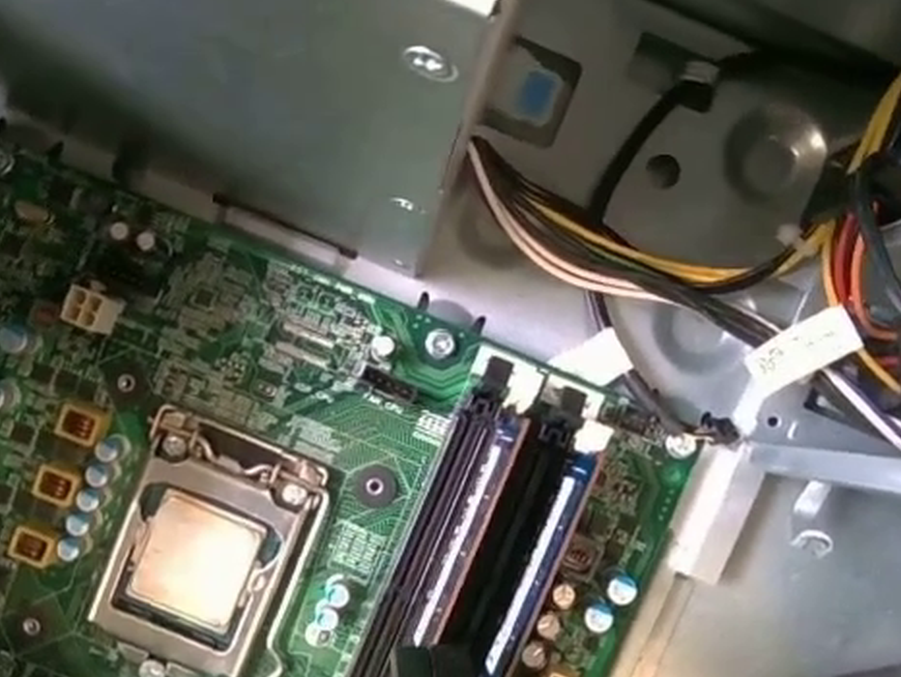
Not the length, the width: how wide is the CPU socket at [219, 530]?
51 millimeters.
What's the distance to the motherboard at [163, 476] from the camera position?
210 millimeters.
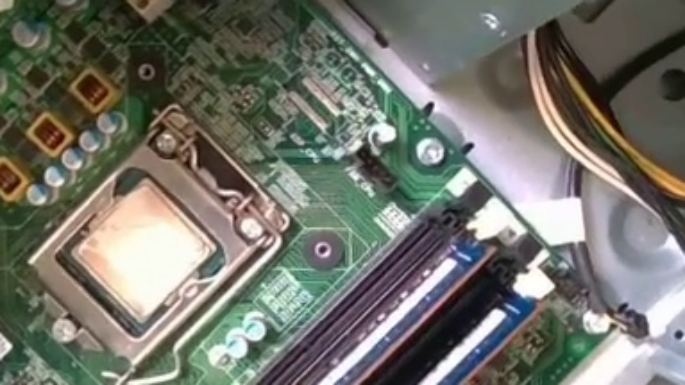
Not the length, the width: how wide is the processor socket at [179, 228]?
67 millimeters.
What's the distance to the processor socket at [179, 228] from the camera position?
208 millimeters.
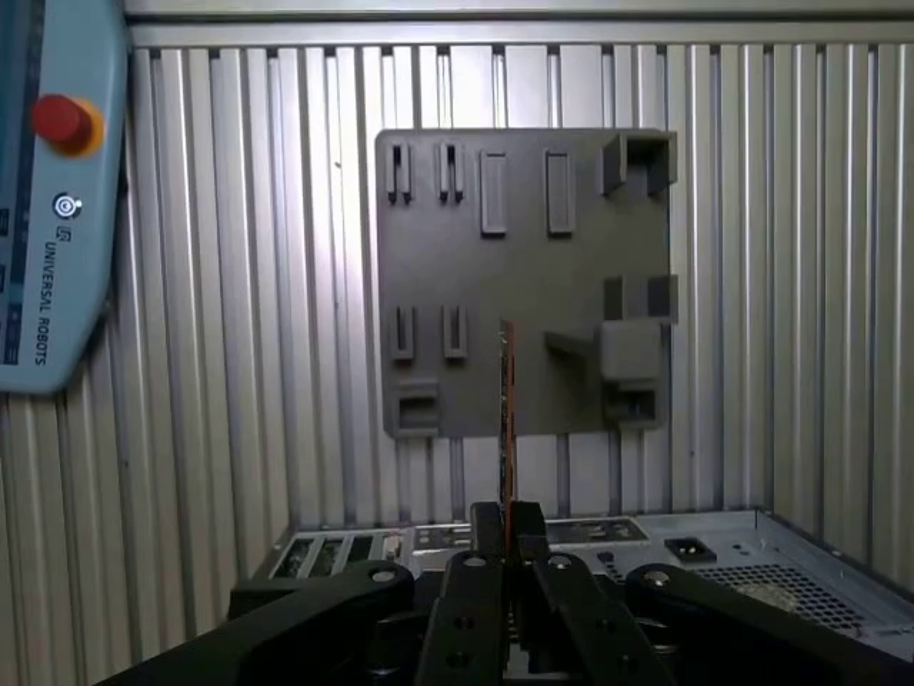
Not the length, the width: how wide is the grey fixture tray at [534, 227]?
198 millimeters.
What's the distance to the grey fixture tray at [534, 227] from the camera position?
397 millimeters.
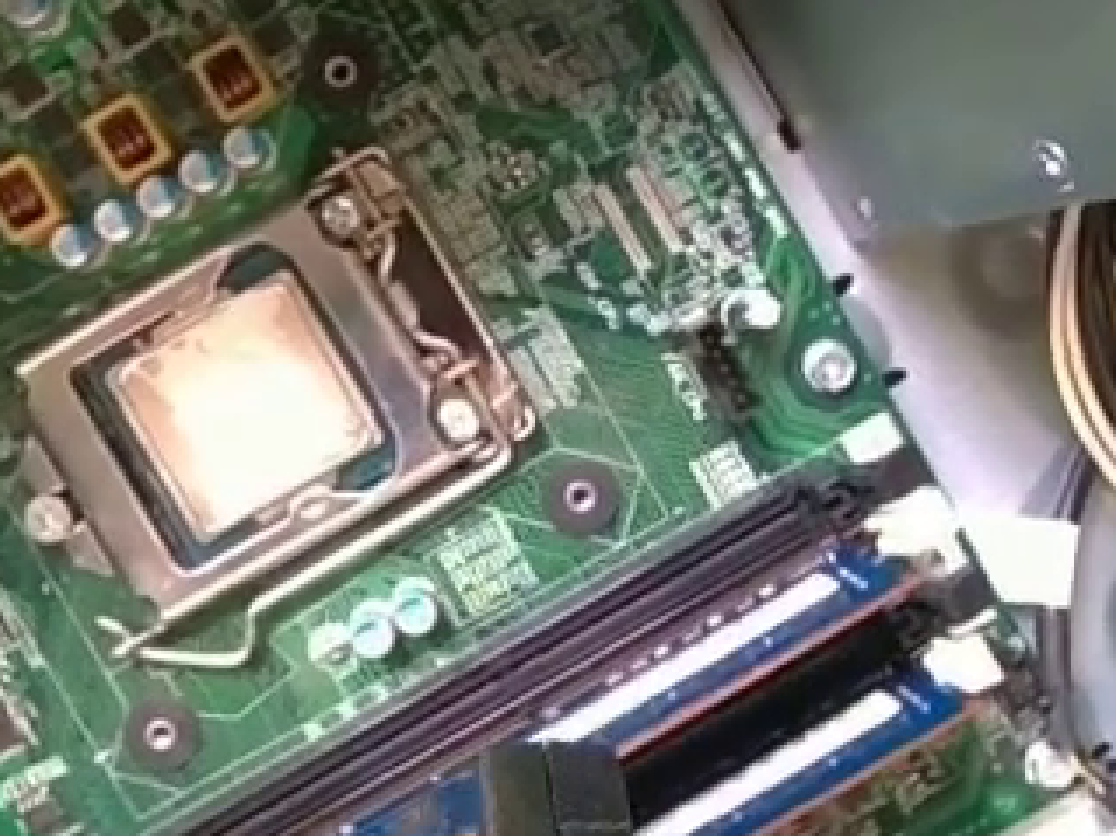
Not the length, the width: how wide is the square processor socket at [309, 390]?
47 millimeters.
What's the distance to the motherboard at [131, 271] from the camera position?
210 millimeters.
